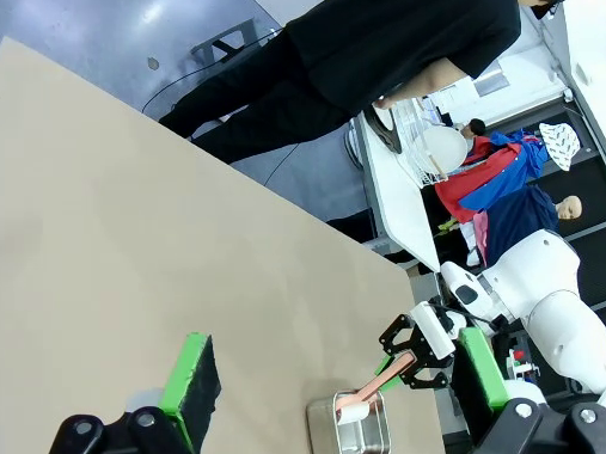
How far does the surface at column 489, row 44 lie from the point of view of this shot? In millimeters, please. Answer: The surface at column 489, row 44 has a depth from the camera of 981 millimeters.
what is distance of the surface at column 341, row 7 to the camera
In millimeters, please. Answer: From where the picture was taken, the surface at column 341, row 7 is about 1049 millimeters away.
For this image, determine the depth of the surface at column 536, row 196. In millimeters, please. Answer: The range from the camera to the surface at column 536, row 196 is 2733 millimeters.
